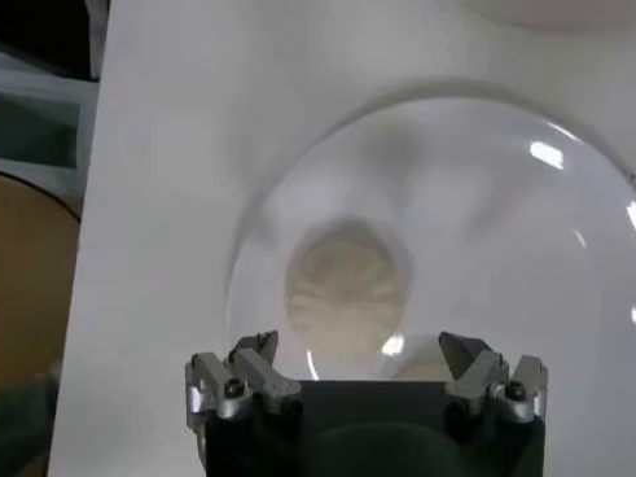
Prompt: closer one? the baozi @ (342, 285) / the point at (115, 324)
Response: the baozi @ (342, 285)

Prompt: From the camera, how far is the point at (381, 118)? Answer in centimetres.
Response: approximately 29.2 centimetres

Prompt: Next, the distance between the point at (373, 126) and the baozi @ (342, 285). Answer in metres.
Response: approximately 0.111 metres

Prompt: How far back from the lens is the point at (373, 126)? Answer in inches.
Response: approximately 11.5 inches

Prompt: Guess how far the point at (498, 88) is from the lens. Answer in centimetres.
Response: approximately 31.6 centimetres

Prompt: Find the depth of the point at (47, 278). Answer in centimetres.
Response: approximately 102.1 centimetres

